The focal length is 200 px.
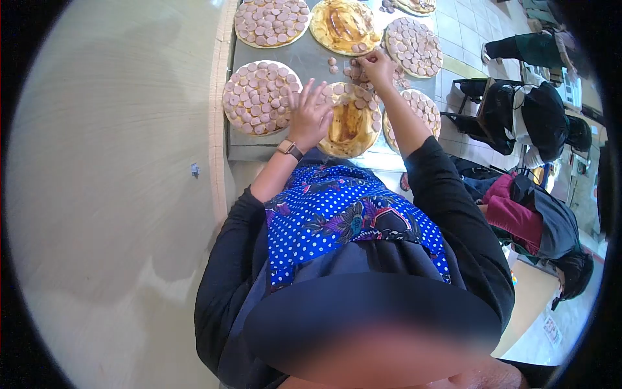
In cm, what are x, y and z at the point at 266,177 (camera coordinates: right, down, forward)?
(-8.9, -2.9, 39.7)

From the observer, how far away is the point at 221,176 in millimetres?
532

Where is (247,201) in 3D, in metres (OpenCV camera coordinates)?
(-0.128, 0.019, 0.388)

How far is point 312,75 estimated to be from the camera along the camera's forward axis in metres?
0.460

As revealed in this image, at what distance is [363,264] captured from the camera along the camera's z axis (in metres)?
0.212

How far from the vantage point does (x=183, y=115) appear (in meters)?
0.320

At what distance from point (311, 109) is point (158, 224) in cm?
37.2

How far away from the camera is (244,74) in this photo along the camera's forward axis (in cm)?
42.7

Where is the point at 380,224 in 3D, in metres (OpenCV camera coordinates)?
(0.083, 0.039, 0.222)

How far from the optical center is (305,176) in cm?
50.8

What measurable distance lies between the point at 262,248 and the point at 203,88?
0.393 meters

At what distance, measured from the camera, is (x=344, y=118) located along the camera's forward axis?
1.580 feet

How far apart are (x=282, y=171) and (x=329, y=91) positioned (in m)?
0.246

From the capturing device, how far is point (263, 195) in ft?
1.261

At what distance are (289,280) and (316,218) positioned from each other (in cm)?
8.2

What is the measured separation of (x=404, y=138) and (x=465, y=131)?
143.2 cm

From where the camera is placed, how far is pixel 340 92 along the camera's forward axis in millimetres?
461
